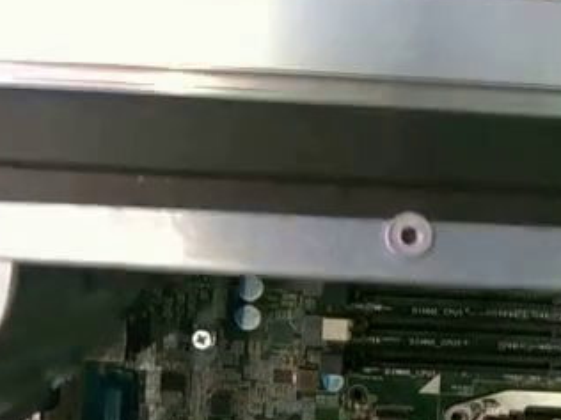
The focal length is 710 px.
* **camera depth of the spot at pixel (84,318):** 14.9 centimetres
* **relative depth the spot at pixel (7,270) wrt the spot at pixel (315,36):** -17.0 centimetres
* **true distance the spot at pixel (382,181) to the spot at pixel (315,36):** 18.5 centimetres
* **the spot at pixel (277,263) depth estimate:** 7.5 centimetres
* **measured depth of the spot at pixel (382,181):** 7.3 centimetres
